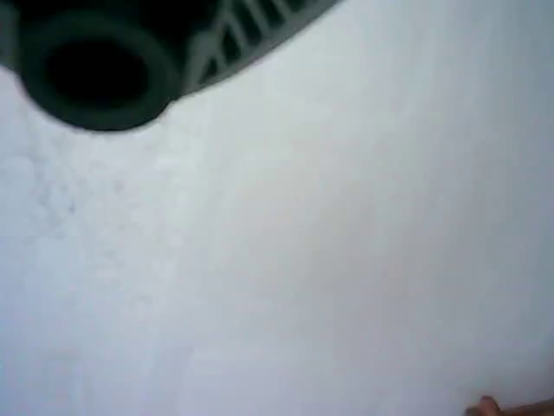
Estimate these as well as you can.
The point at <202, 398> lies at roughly 27 centimeters from the camera.
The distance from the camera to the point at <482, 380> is 29 centimeters.
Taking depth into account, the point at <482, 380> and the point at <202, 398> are 20 centimeters apart.
